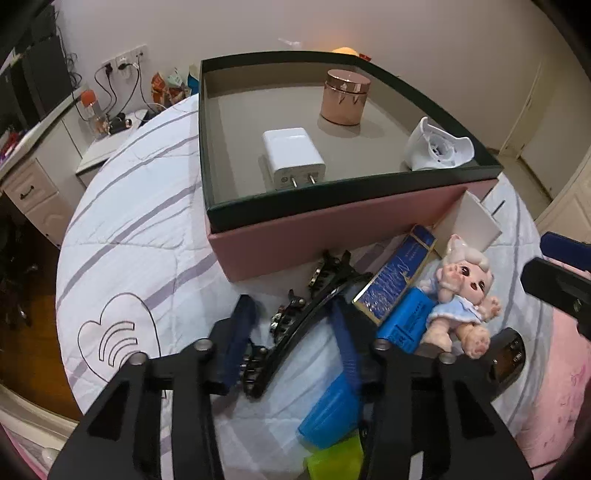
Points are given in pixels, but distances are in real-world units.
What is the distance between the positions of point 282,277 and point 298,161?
0.255 ft

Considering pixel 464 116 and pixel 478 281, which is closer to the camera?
pixel 478 281

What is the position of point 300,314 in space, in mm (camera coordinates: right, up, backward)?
(5, -36, -112)

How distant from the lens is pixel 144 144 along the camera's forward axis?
0.194 m

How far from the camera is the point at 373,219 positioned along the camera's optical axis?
11.8cm

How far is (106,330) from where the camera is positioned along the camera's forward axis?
0.320 ft

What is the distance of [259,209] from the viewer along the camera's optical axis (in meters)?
0.087

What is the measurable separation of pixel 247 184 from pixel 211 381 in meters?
0.134

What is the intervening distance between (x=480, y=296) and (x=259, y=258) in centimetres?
12.5

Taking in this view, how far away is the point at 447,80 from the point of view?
39.70 inches

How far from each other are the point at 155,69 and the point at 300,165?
1.112m

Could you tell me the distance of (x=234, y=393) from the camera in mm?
92

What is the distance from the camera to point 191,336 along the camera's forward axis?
0.346 feet

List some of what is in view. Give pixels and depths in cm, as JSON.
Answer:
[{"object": "black toothed hair clip", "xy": [307, 318], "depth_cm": 11.1}, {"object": "rose-gold jar", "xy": [345, 96], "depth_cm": 18.7}, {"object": "white charger", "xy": [292, 155], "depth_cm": 15.1}, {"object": "blue cup", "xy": [329, 414], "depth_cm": 8.0}, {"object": "blue tube", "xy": [406, 321], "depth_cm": 10.8}, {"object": "dark blue box", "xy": [395, 284], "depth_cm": 11.6}]

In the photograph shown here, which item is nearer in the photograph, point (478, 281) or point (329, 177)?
point (478, 281)

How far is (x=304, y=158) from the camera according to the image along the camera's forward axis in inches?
5.91

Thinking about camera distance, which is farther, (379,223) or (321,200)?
(379,223)

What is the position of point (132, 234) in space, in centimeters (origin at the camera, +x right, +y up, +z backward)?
(-11.3, 0.6, -13.5)
